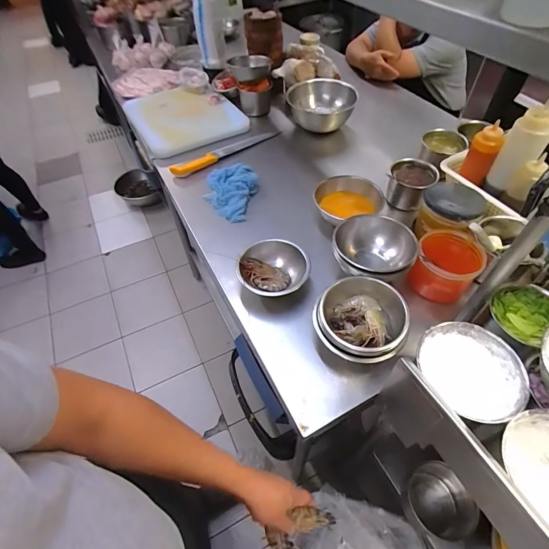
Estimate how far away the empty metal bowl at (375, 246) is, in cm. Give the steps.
Edge pixels: (332, 246), (417, 246)
Real size ≈ 18.4 cm
Size in pixels = 417 − 332 = 85 px
Focal length ≈ 340 px
Depth = focal length × real size ÷ size in pixels = 340 × 18.4 ÷ 85 = 73.6 cm
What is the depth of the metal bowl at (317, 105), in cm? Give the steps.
Edge pixels: (285, 97), (358, 97)
Real size ≈ 24.7 cm
Size in pixels = 358 − 285 = 73 px
Depth = focal length × real size ÷ size in pixels = 340 × 24.7 ÷ 73 = 115.0 cm
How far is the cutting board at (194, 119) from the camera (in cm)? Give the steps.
Edge pixels: (136, 135), (233, 104)
Real size ≈ 35.4 cm
Size in pixels = √((233 − 136)² + (135 − 104)²) = 102 px
Depth = focal length × real size ÷ size in pixels = 340 × 35.4 ÷ 102 = 118.0 cm
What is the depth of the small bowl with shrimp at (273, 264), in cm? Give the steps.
Edge pixels: (236, 267), (310, 267)
Real size ≈ 16.4 cm
Size in pixels = 310 − 236 = 74 px
Depth = focal length × real size ÷ size in pixels = 340 × 16.4 ÷ 74 = 75.4 cm
